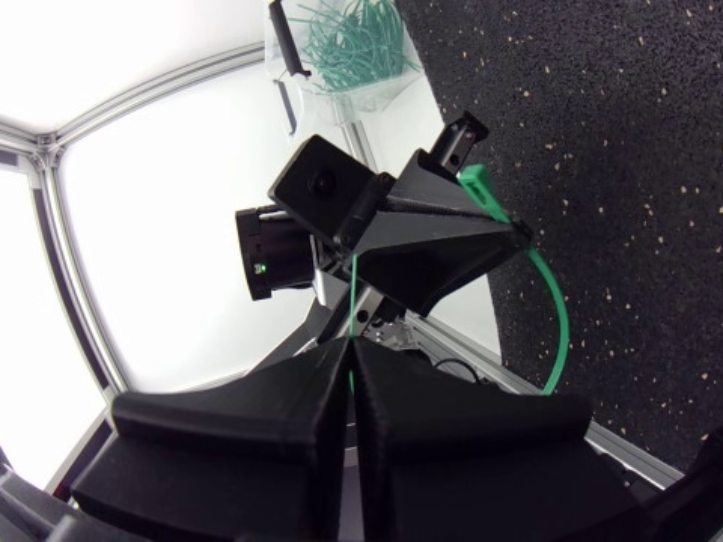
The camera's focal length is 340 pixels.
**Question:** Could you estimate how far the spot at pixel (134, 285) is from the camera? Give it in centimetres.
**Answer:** 67.5 cm.

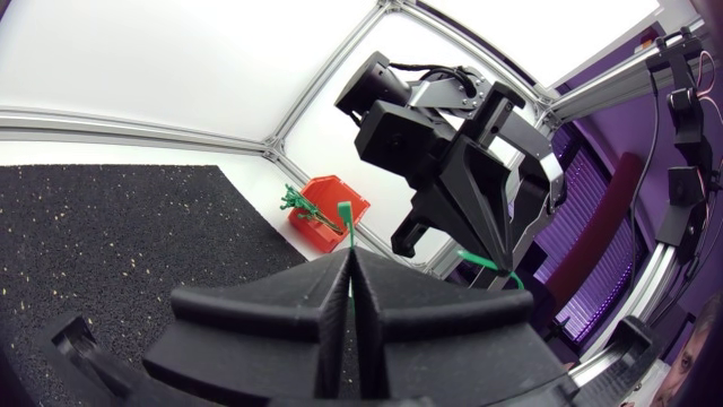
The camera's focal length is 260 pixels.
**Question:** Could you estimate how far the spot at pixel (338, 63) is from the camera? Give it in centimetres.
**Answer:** 84.8 cm.

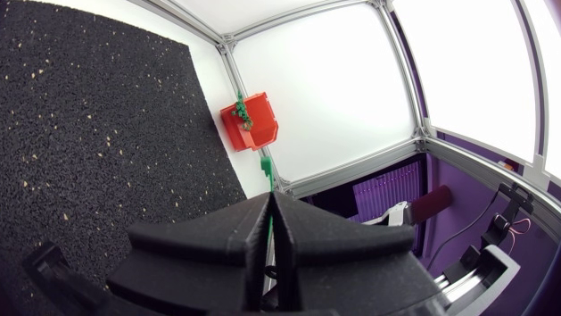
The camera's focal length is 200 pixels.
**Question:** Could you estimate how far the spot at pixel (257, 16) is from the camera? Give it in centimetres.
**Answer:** 65.5 cm.

